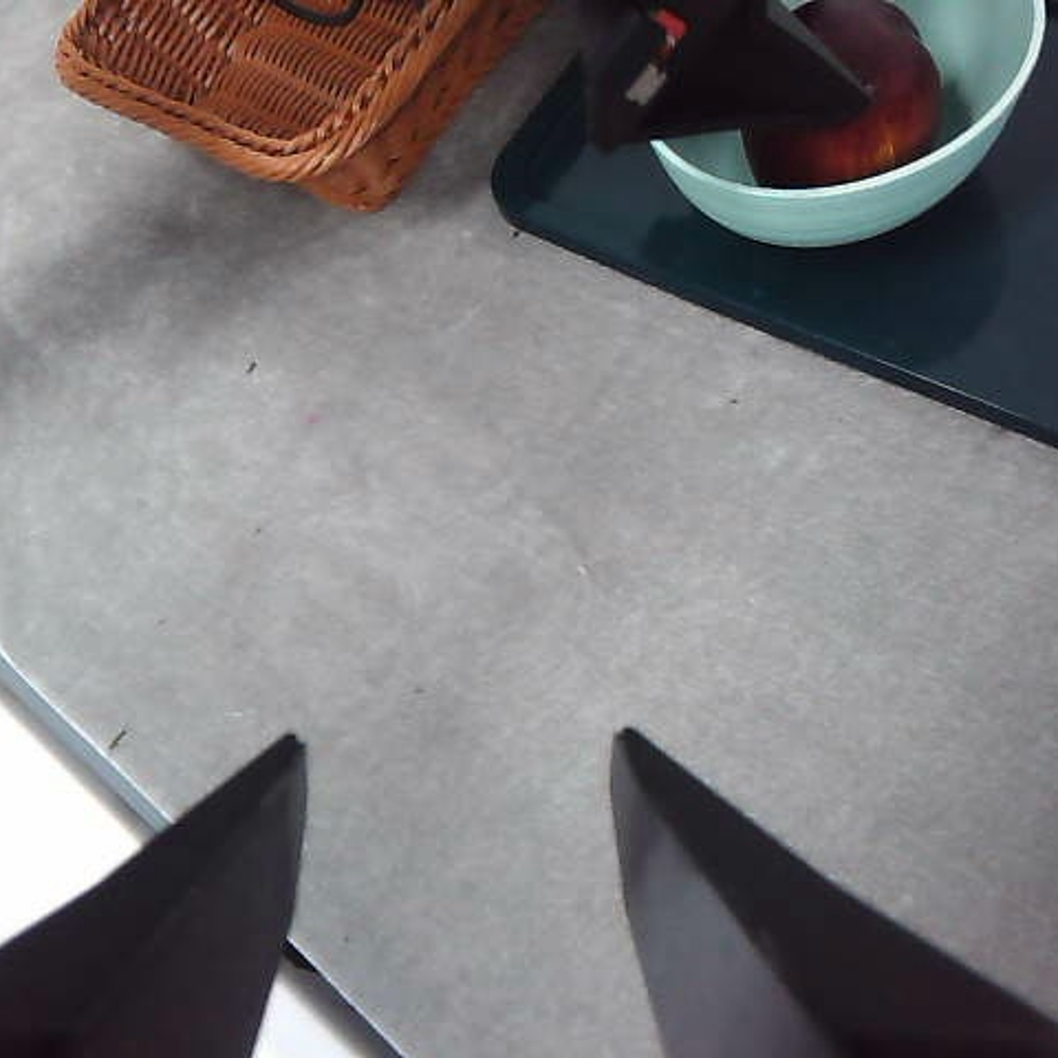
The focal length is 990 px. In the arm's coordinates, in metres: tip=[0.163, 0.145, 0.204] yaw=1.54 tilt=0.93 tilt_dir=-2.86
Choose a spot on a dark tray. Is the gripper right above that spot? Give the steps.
Dark tray: pixel (997, 307)
Spot straight below the gripper: (701, 933)
Offset right in the picture ≈ 0.113 m
Offset up in the picture ≈ 0.180 m
Picture right, in the arm's axes = (cos(yaw), sin(yaw)) = (cos(1.54), sin(1.54)) = (0.031, 1.000)
Picture up, in the arm's axes = (-sin(yaw), cos(yaw)) = (-1.000, 0.031)
Move = offset right × picture right + offset up × picture up = 0.113 × (0.031, 1.000) + 0.180 × (-1.000, 0.031) = (-0.176, 0.119) m
Target = tip + move = (0.163, 0.145) + (-0.176, 0.119) = (-0.013, 0.264) m
Length of the move = √((-0.176)² + 0.119²) = 0.212 m
Lined up (within 0.02 m)? 0.212 ≥ 0.02, so no
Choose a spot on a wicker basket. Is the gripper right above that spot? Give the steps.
Wicker basket: pixel (351, 137)
Spot straight below the gripper: (701, 933)
Offset right in the picture ≈ -0.086 m
Offset up in the picture ≈ 0.263 m
Picture right, in the arm's axes = (cos(yaw), sin(yaw)) = (cos(1.54), sin(1.54)) = (0.031, 1.000)
Picture up, in the arm's axes = (-sin(yaw), cos(yaw)) = (-1.000, 0.031)
Move = offset right × picture right + offset up × picture up = -0.086 × (0.031, 1.000) + 0.263 × (-1.000, 0.031) = (-0.266, -0.078) m
Target = tip + move = (0.163, 0.145) + (-0.266, -0.078) = (-0.103, 0.067) m
Length of the move = √((-0.266)² + (-0.078)²) = 0.277 m
Lined up (within 0.02 m)? 0.277 ≥ 0.02, so no
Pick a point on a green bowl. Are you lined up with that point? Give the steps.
Green bowl: pixel (988, 42)
Spot straight below the gripper: (701, 933)
Offset right in the picture ≈ 0.122 m
Offset up in the picture ≈ 0.245 m
Picture right, in the arm's axes = (cos(yaw), sin(yaw)) = (cos(1.54), sin(1.54)) = (0.031, 1.000)
Picture up, in the arm's axes = (-sin(yaw), cos(yaw)) = (-1.000, 0.031)
Move = offset right × picture right + offset up × picture up = 0.122 × (0.031, 1.000) + 0.245 × (-1.000, 0.031) = (-0.241, 0.130) m
Target = tip + move = (0.163, 0.145) + (-0.241, 0.130) = (-0.078, 0.275) m
Length of the move = √((-0.241)² + 0.130²) = 0.274 m
Lined up (within 0.02 m)? 0.274 ≥ 0.02, so no
